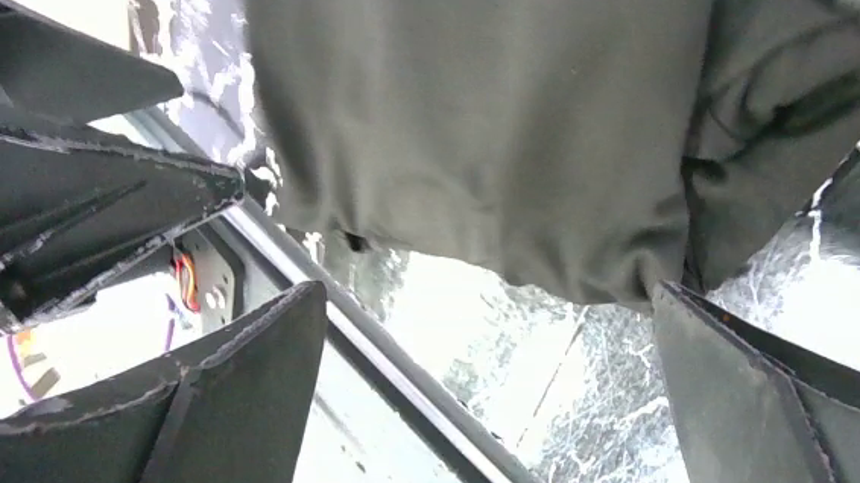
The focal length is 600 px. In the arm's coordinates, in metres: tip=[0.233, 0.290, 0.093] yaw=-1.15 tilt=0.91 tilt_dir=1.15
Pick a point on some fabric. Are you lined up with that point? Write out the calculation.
Fabric: at (544, 66)
Where the gripper would land if lowered straight down: (585, 251)
Gap right in the image: about -0.008 m
Gap up in the image: about 0.056 m
Image right, in the arm's axes = (cos(yaw), sin(yaw)) = (cos(-1.15), sin(-1.15)) = (0.408, -0.913)
Image up, in the arm's axes = (-sin(yaw), cos(yaw)) = (0.913, 0.408)
Move = gap right * image right + gap up * image up = -0.008 * (0.408, -0.913) + 0.056 * (0.913, 0.408) = (0.048, 0.030) m
Target = tip + move = (0.233, 0.290) + (0.048, 0.030) = (0.281, 0.320) m
Length of the move = sqrt(0.048^2 + 0.030^2) = 0.057 m
Lined up (within 0.02 m)? 0.057 >= 0.02, so no
